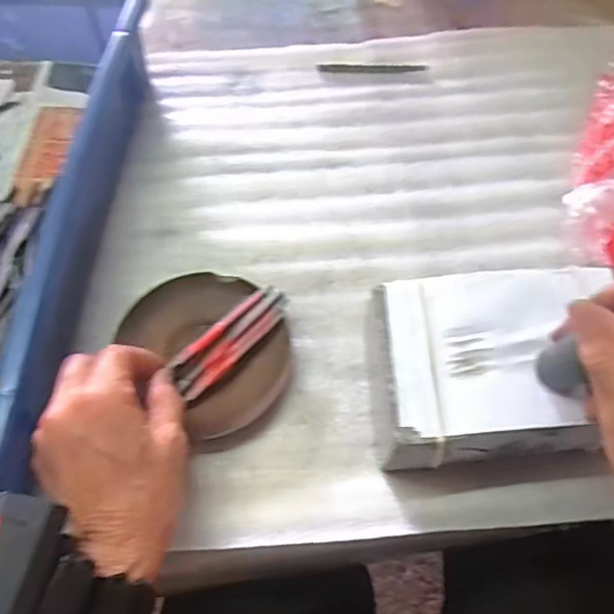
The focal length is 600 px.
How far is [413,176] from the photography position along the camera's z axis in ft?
1.569

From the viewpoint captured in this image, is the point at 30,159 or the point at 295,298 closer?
the point at 295,298

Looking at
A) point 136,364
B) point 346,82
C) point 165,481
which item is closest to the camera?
point 165,481

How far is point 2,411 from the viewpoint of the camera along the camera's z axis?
0.309m

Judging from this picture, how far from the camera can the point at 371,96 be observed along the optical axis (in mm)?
522

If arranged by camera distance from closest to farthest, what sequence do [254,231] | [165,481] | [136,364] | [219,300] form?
1. [165,481]
2. [136,364]
3. [219,300]
4. [254,231]

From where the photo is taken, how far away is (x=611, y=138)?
1.472ft

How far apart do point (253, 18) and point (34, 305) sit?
0.384m

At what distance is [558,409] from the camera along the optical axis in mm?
318

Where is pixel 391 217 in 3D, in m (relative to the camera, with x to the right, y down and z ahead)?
(0.064, -0.068, 0.457)

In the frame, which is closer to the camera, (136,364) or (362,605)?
(136,364)

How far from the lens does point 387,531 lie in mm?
340

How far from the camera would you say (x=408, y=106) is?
51.5cm

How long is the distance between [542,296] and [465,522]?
13.7 cm

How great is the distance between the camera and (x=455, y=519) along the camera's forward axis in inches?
13.41

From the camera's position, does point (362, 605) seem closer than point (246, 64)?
Yes

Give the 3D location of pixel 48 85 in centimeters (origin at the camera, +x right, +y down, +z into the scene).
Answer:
(-23.4, -20.1, 54.2)

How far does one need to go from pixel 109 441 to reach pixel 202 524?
0.298 feet

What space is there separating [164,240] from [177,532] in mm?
211

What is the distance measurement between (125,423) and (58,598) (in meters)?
0.080

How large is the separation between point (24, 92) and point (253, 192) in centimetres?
23.9

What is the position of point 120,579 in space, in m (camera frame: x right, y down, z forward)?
(-0.084, 0.123, 0.270)

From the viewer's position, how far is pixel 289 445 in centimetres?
37.5
